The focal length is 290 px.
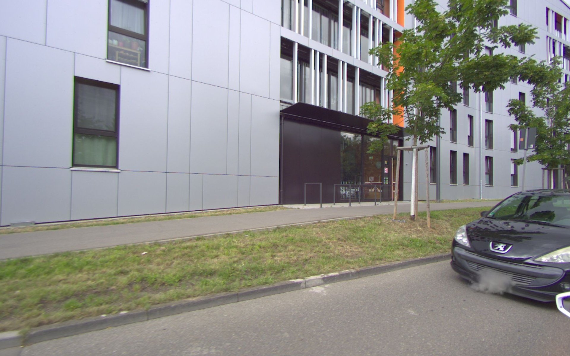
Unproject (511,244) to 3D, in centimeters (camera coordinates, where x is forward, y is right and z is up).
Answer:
(413, 317, -88)

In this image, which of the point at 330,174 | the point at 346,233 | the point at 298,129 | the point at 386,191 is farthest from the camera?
the point at 386,191

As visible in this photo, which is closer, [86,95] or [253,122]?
[86,95]

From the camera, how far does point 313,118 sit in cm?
1229

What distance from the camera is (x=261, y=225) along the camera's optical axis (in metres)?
6.55

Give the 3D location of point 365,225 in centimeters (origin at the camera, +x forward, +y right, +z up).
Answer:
(707, 190, -107)

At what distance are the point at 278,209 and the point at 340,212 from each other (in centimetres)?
195

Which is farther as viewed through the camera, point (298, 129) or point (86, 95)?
point (298, 129)

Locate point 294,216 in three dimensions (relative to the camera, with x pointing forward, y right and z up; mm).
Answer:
(7851, 207, -928)

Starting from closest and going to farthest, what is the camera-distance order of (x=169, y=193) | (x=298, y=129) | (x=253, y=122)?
(x=169, y=193) < (x=253, y=122) < (x=298, y=129)

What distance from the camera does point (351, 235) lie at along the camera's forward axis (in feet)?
20.7

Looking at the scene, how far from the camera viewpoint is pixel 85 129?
764 cm

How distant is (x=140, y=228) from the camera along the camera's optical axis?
20.8 feet

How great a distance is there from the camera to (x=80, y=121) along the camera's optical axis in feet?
25.0

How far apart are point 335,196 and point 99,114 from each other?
9419 millimetres

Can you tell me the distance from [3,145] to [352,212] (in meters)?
8.65

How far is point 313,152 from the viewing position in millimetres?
12488

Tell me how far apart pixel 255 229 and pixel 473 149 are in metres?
22.5

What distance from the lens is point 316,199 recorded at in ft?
41.4

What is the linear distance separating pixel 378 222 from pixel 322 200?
5344mm

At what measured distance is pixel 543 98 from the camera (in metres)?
14.2

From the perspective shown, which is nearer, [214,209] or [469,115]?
[214,209]

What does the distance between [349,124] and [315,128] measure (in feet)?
6.68
